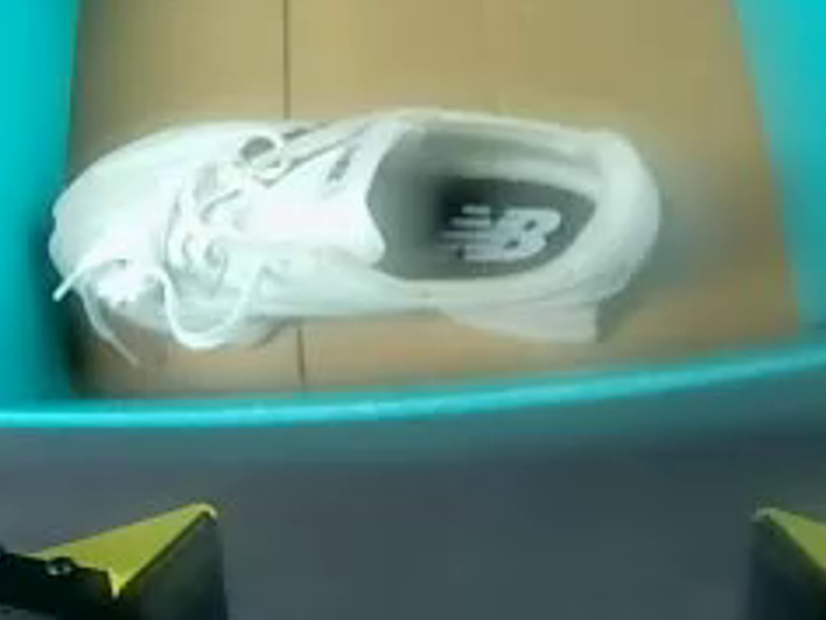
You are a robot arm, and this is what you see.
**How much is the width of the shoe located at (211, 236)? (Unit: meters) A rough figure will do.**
approx. 0.07 m

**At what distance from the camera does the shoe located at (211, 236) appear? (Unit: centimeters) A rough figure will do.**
approx. 28 cm

